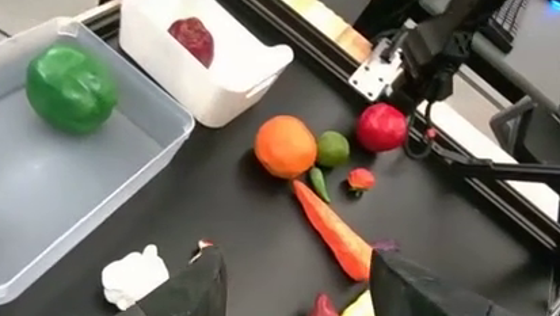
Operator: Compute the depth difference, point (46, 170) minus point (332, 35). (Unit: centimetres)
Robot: -36.3 cm.
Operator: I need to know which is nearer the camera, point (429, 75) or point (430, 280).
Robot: Point (430, 280).
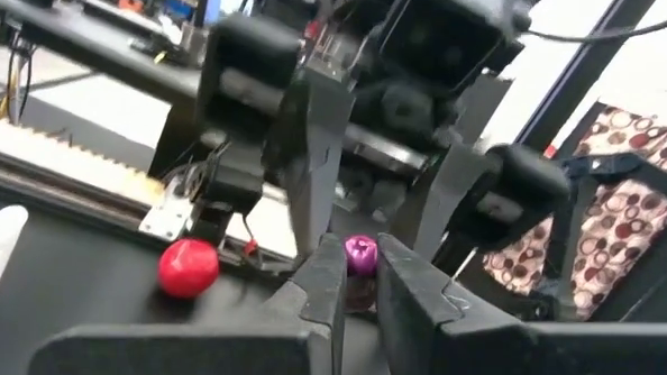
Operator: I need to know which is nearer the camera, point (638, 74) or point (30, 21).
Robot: Point (30, 21).
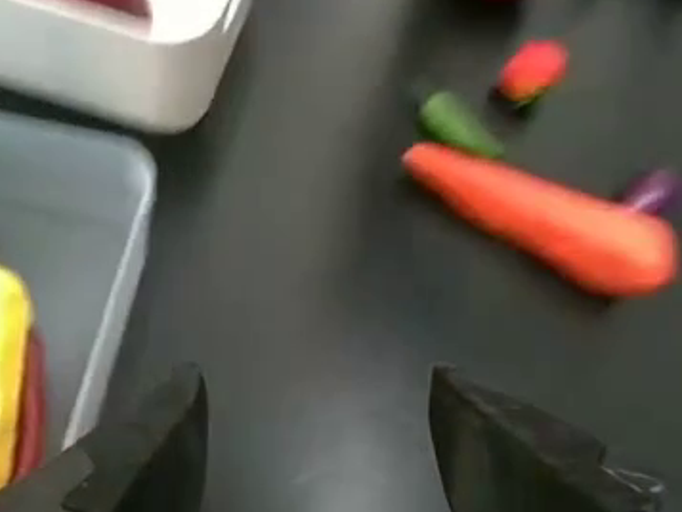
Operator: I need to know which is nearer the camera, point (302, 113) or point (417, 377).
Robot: Point (417, 377).
